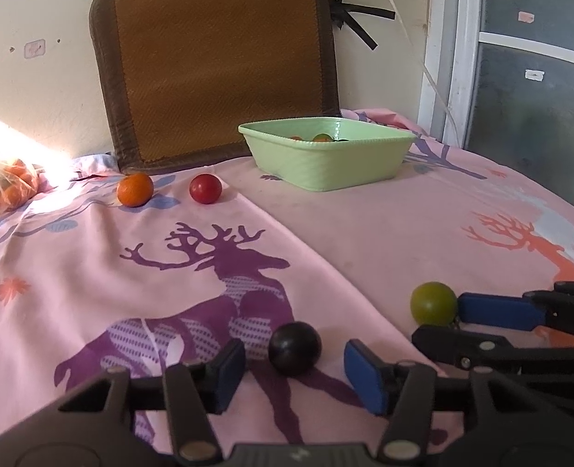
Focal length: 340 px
the red tomato at pixel column 205, row 188 depth (from camera) (centimetres)	31
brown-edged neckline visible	no
point column 477, row 127 depth value (centimetres)	63
range to the orange fruit at pixel column 135, row 189 (centimetres)	31
pink deer-print cloth pixel	column 384, row 227
